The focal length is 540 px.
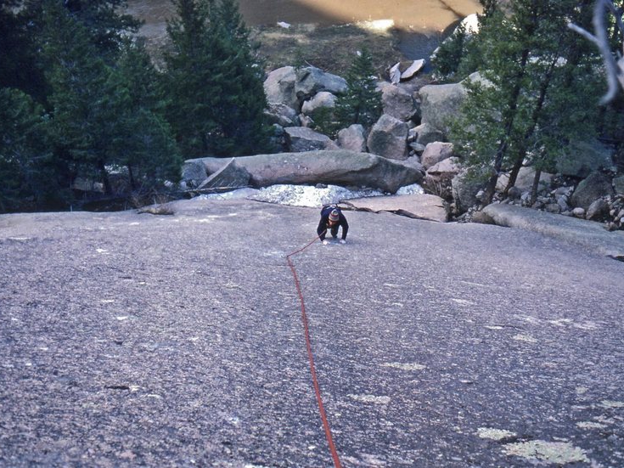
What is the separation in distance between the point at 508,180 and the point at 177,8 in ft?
69.2

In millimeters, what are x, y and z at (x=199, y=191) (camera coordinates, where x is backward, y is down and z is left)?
(-22713, -1769, 4668)

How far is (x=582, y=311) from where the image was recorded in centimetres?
818

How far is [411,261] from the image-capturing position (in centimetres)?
1121

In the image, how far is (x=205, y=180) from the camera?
23.2m

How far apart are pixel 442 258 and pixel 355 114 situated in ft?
89.4

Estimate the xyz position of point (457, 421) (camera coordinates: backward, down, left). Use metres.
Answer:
(-4.48, 1.55, -1.20)

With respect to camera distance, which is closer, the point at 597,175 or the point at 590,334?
the point at 590,334

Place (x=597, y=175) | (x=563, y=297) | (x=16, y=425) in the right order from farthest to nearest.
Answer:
(x=597, y=175), (x=563, y=297), (x=16, y=425)

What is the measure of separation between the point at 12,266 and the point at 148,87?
1867cm

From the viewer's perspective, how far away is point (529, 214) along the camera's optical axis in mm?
18072

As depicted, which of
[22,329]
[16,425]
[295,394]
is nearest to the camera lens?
[16,425]

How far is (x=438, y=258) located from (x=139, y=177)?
13.3 m

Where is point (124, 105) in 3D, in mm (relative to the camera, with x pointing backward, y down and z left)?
(-20005, -4698, 6874)

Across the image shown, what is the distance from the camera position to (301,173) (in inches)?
956

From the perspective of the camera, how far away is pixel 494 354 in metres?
6.02

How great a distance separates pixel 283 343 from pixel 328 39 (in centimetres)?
6839

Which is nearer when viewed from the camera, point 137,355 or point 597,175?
point 137,355

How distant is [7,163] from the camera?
1774 cm

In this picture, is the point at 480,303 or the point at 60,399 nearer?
the point at 60,399

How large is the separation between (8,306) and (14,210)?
13755mm

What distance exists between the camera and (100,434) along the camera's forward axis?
12.8ft

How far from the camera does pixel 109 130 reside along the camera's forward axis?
19321 millimetres
